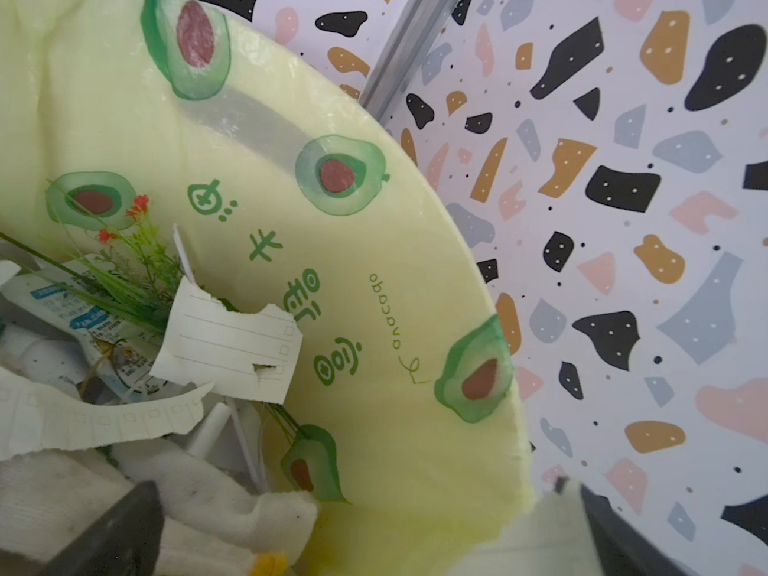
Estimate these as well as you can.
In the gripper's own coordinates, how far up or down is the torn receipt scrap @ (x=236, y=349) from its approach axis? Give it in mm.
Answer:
down: 39 mm
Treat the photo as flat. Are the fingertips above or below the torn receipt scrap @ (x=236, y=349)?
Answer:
below
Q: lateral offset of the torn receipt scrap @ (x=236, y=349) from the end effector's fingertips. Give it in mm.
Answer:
left: 67 mm
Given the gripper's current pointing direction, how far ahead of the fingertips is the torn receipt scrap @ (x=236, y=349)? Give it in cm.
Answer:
10.8 cm
